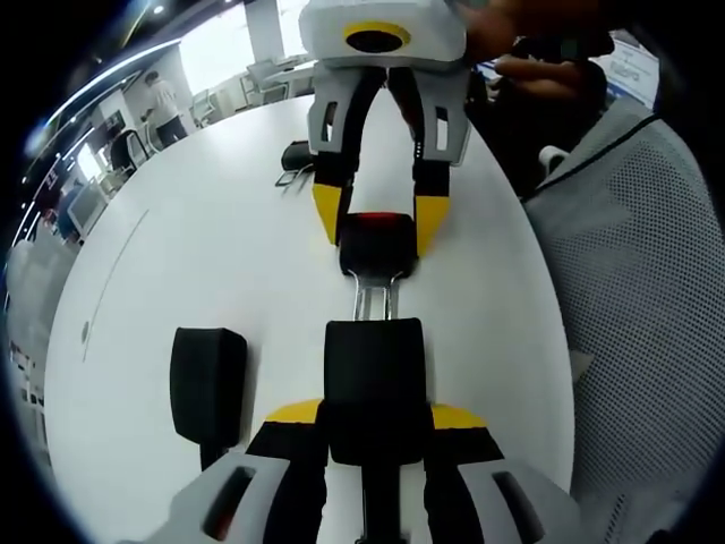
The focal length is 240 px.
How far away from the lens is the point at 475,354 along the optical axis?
0.13 meters

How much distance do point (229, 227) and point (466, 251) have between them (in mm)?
210

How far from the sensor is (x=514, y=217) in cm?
18.6

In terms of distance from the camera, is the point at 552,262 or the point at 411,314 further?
the point at 552,262

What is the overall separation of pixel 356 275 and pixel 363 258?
1.2 cm

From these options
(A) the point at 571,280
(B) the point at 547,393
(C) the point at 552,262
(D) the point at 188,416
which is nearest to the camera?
(D) the point at 188,416

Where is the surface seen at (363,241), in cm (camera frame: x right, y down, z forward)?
(-0.6, -3.0, 15.5)

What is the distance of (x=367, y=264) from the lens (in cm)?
15.2

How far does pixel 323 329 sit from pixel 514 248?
0.517 feet

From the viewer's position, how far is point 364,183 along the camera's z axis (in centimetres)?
21.2

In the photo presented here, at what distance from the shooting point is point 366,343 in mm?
107

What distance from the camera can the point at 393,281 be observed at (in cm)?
15.4

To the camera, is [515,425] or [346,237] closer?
[515,425]

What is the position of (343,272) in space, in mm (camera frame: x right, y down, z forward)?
(-19, -10, 156)

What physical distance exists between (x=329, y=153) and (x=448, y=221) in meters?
0.11

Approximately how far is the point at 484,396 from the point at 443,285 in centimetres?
7.6

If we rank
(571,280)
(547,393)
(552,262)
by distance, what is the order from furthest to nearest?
(552,262)
(571,280)
(547,393)

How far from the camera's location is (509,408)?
112mm

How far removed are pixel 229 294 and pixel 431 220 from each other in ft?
0.50

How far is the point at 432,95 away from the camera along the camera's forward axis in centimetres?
10.2

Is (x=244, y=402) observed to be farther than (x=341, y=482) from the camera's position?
Yes

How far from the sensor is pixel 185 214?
0.710ft

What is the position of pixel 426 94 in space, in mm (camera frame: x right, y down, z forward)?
(31, -111, 103)
